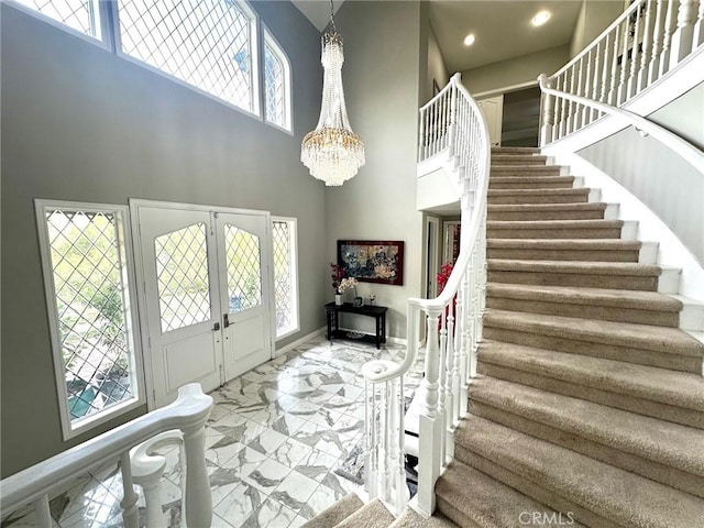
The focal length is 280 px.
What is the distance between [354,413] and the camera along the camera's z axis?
292 cm

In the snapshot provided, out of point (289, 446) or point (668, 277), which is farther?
point (289, 446)

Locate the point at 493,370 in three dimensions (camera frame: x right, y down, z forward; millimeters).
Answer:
(903, 678, 1802)

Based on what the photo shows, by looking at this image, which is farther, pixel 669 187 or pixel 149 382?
pixel 149 382

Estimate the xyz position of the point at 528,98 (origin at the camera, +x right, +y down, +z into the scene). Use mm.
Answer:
(3952, -3706, 6316)

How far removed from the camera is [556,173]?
11.5ft

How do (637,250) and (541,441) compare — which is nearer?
(541,441)

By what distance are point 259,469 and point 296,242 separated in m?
3.08

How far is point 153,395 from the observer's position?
2770 mm

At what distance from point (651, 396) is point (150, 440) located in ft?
7.16

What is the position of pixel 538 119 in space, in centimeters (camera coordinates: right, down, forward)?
(449, -348, 680)

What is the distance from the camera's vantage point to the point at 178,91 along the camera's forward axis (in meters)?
2.90

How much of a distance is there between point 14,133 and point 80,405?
2093 millimetres

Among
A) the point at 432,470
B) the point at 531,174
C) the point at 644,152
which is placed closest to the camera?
the point at 432,470

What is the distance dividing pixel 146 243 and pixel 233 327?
1429 mm

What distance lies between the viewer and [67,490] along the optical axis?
6.67ft

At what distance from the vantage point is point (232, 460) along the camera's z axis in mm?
2328

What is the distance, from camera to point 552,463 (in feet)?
4.42

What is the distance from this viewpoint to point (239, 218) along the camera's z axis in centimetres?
360

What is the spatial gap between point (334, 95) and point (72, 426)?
146 inches

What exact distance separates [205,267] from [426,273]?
3264 millimetres

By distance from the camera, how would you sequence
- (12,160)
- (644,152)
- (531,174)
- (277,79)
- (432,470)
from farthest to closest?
(277,79) → (531,174) → (644,152) → (12,160) → (432,470)

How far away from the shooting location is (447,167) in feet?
12.0
